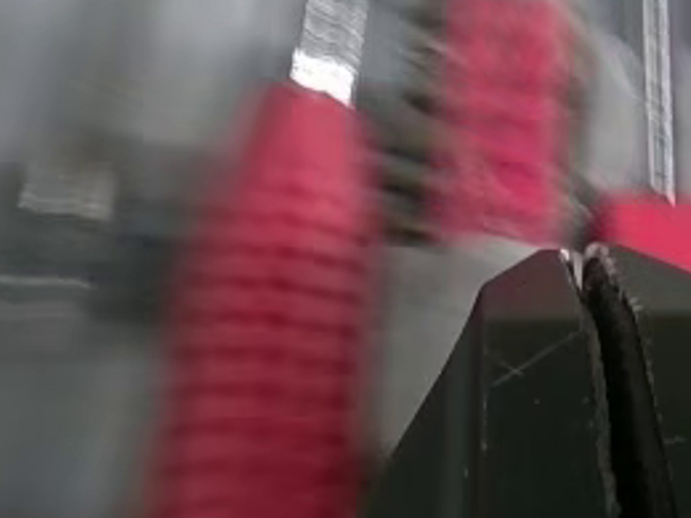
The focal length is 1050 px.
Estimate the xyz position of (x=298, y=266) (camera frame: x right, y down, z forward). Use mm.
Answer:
(-5, 1, 131)

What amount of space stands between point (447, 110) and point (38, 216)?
0.185 feet

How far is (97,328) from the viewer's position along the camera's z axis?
0.133m

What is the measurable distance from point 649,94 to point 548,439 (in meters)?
0.106

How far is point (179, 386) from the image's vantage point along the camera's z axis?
127mm

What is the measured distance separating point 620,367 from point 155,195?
8.2cm

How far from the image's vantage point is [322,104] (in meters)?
0.143

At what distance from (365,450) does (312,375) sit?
0.035ft

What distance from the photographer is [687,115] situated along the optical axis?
159mm

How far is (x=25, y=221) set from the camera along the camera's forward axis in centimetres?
13.4

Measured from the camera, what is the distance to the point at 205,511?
119 millimetres

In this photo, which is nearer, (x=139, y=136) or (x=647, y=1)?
(x=139, y=136)

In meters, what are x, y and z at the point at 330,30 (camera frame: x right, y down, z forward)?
(-0.002, -0.033, 0.153)

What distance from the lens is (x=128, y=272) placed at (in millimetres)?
136

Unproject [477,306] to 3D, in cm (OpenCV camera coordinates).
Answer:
(1.0, 0.4, 8.0)

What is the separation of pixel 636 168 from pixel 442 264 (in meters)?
0.035

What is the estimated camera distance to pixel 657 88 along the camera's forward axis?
159 mm

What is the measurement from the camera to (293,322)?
0.128 metres

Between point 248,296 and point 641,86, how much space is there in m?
0.071
